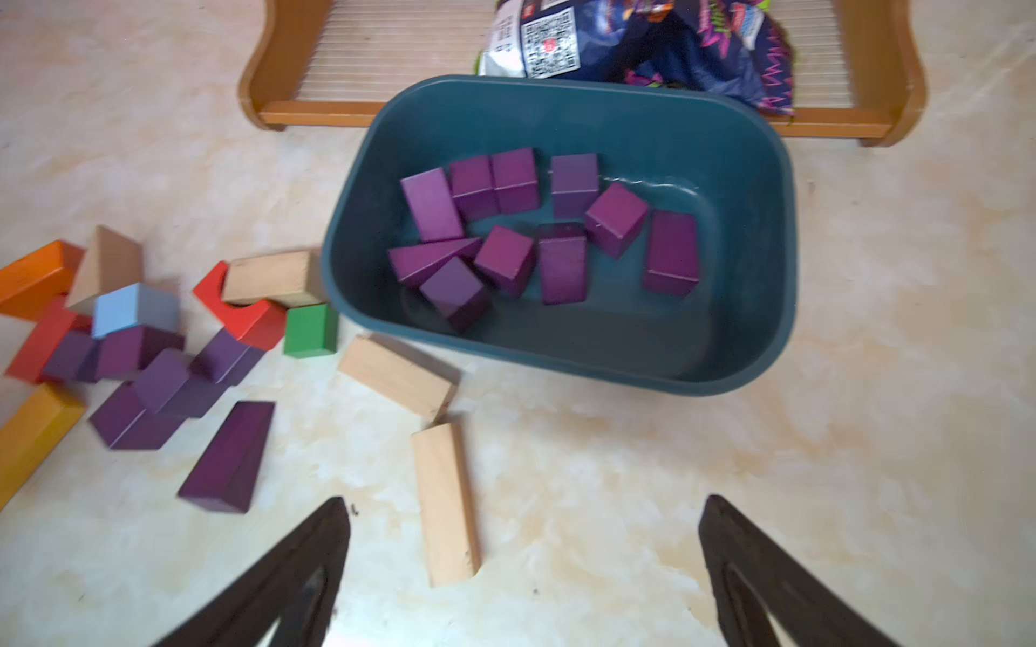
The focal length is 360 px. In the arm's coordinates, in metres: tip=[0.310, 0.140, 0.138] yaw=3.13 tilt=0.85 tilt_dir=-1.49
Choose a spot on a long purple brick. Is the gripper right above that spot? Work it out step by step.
Long purple brick: pixel (127, 425)
Where the gripper would land: (546, 490)
Gap right in the picture ≈ -0.255 m
Gap up in the picture ≈ 0.032 m
Picture right, in the arm's axes = (cos(yaw), sin(yaw)) = (cos(3.13), sin(3.13)) = (-1.000, 0.012)
Picture up, in the arm's axes = (-sin(yaw), cos(yaw)) = (-0.012, -1.000)
Move = gap right × picture right + gap up × picture up = -0.255 × (-1.000, 0.012) + 0.032 × (-0.012, -1.000) = (0.255, -0.035) m
Goal = tip + move = (0.310, 0.140) + (0.255, -0.035) = (0.565, 0.105) m
Length of the move = √(0.255² + (-0.035)²) = 0.257 m
Lined up (within 0.02 m)? 0.257 ≥ 0.02, so no
